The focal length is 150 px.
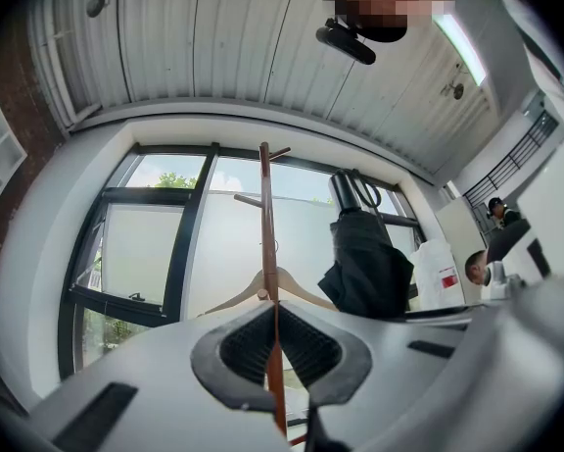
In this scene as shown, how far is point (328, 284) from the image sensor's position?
145 millimetres

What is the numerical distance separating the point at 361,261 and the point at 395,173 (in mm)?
2372

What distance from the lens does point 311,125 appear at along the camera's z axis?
1.332 m

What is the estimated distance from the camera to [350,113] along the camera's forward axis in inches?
53.14

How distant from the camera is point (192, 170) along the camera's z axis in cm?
119.3

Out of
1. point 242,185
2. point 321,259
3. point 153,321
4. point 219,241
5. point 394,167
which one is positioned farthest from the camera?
point 394,167

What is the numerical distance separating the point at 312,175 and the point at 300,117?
0.618m

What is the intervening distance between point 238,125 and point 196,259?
47.28 inches

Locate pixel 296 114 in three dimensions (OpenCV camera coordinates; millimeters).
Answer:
(154, -1120, 1273)

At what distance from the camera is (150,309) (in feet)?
1.920

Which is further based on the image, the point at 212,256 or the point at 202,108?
the point at 202,108

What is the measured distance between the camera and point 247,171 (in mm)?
1360

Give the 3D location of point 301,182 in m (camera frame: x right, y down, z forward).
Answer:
(0.196, -0.437, 1.459)

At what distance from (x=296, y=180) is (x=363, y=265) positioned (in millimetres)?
1420

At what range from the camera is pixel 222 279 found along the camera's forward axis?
84.1 cm

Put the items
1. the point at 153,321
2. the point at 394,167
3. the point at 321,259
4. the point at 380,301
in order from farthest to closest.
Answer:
the point at 394,167
the point at 321,259
the point at 153,321
the point at 380,301

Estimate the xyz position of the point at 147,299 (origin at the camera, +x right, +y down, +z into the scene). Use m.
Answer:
(-0.811, 0.453, 0.643)

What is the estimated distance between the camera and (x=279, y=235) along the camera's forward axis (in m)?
1.094

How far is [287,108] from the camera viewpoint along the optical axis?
4.263 ft

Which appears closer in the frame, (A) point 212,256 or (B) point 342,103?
(A) point 212,256

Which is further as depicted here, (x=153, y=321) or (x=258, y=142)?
(x=258, y=142)

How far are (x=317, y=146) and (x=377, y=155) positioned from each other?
864mm

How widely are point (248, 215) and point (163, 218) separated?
64.9cm
